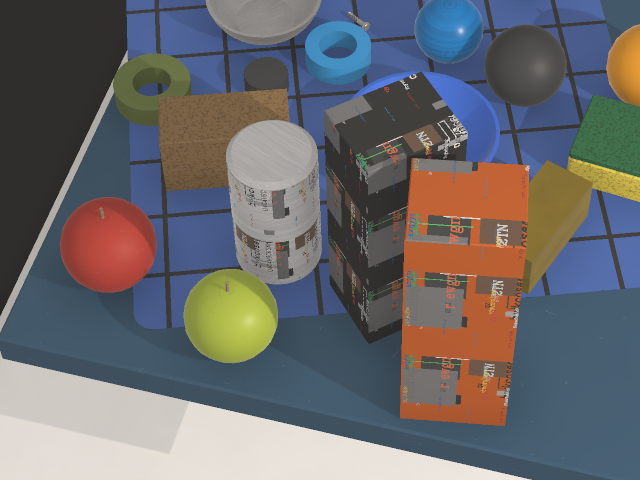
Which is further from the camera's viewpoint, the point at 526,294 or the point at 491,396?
the point at 526,294

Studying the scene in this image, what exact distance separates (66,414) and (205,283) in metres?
0.828

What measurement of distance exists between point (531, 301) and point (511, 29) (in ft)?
0.765

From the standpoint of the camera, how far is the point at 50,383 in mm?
2007

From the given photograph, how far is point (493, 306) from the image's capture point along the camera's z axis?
1.075 metres

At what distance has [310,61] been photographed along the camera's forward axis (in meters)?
1.390

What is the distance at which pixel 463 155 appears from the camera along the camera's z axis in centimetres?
111.4

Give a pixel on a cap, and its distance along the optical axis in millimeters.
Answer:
[266, 75], 1379 millimeters

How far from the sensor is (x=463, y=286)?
41.76 inches

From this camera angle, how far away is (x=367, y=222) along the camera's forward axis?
3.671 ft

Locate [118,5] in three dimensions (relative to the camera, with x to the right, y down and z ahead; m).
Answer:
(-0.274, -0.319, 2.265)

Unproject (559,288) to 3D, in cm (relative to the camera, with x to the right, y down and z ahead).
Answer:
(18.1, 3.7, 126.2)

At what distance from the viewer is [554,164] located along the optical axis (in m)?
1.283

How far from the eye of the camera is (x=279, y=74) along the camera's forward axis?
1379mm

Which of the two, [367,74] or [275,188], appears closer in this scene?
[275,188]

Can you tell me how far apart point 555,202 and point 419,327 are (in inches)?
8.34

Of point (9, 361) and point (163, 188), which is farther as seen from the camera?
point (9, 361)

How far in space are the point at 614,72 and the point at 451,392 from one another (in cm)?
33.2
